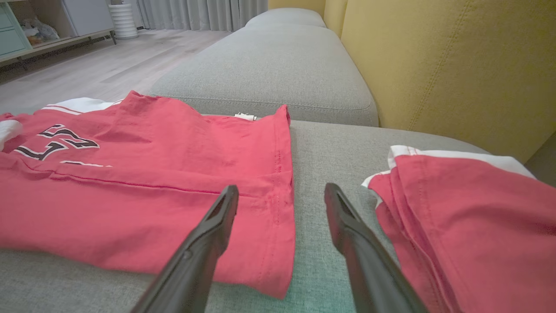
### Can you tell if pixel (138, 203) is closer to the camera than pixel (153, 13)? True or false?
True.

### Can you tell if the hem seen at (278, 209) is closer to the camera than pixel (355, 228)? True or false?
False.

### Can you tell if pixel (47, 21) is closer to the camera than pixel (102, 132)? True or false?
False.

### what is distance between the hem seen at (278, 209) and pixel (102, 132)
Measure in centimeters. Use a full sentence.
The vector from the hem seen at (278, 209) to pixel (102, 132) has a length of 22.9 cm.

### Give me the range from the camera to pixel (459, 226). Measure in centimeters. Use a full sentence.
As far as I can tell, pixel (459, 226) is 12.6 cm from the camera.

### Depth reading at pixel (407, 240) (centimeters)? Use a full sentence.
From where the picture was taken, pixel (407, 240) is about 14.3 cm away.

